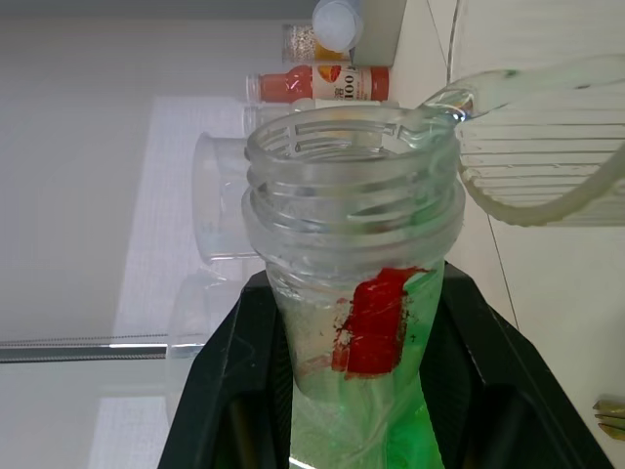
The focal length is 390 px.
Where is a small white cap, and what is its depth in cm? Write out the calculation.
Location: (337, 21)
Edge pixels: (312, 25), (362, 25)
Size in the image = 362 - 312 = 50 px
Physical size ≈ 5.9 cm
Depth = focal length · physical size / size in the image = 390 · 5.9 / 50 = 46.0 cm
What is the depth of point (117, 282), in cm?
68.0
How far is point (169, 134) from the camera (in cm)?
76.2
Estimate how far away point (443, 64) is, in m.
0.33
